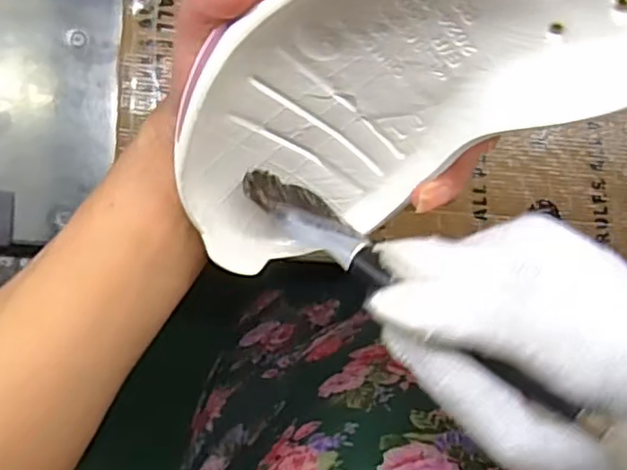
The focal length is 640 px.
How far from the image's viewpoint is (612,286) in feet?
0.714

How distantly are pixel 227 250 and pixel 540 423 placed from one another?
0.481ft

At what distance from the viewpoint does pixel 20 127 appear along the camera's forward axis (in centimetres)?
61.3

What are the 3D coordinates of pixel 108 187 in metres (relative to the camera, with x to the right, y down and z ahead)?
(-0.079, -0.020, 0.288)

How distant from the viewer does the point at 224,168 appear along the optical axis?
0.265m

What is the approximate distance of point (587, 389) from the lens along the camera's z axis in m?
0.199

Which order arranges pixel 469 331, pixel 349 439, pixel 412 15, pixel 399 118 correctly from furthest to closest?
pixel 349 439, pixel 399 118, pixel 469 331, pixel 412 15

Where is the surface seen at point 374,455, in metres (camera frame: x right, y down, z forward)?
(0.036, 0.118, 0.352)

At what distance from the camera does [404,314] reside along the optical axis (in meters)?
0.219

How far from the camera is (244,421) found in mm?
517

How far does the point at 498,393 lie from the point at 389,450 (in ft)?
0.485

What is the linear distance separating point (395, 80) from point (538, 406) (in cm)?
12.4

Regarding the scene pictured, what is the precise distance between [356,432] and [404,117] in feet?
0.688

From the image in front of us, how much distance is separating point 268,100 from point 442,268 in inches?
3.43

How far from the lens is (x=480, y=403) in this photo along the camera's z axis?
22.4cm

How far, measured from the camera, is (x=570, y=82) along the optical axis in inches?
6.53

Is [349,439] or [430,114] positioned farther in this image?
[349,439]

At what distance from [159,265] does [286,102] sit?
9.8 centimetres

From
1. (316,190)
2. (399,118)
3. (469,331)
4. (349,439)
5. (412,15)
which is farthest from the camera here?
(349,439)

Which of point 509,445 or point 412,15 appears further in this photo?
point 509,445

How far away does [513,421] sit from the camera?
22.0 cm

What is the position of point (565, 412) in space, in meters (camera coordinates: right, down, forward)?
(0.087, 0.061, 0.209)
